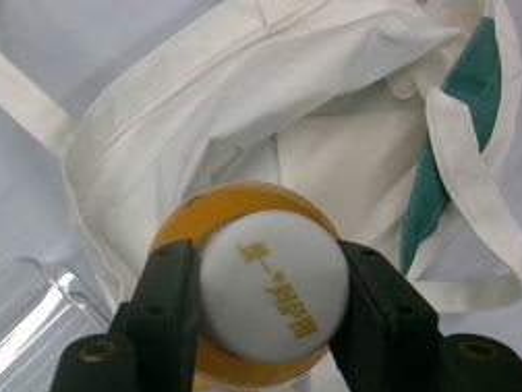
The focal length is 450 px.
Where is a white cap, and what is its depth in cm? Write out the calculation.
Location: (272, 278)
Endpoints: (273, 210), (273, 361)
Size in the image = 361 - 210 = 151 px
True size: about 3.1 cm
Distance from the camera = focal length * true size / size in the image = 450 * 3.1 / 151 = 9.2 cm
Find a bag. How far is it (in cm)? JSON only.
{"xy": [349, 61], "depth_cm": 26.4}
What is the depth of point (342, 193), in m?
0.341
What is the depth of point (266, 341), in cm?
9.2
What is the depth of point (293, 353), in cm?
9.2
